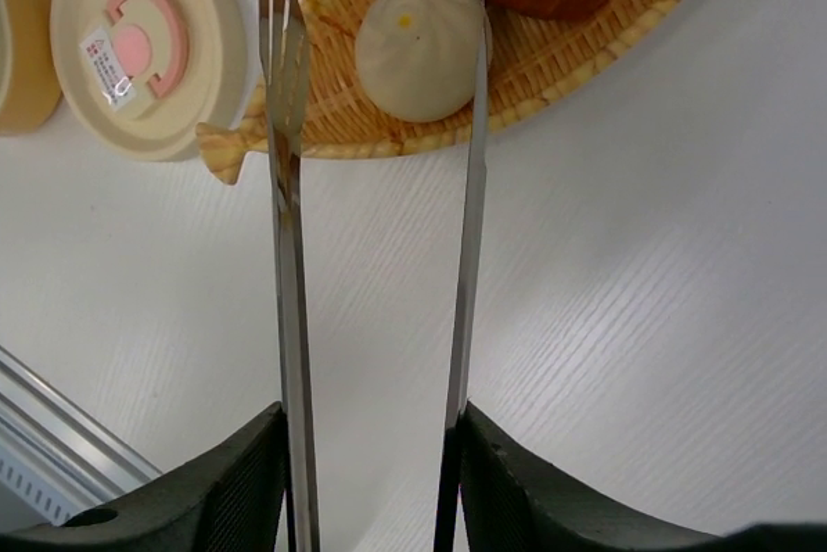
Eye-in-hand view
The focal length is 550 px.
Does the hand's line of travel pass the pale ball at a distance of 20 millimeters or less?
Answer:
No.
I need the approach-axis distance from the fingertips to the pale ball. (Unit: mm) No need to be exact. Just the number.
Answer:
144
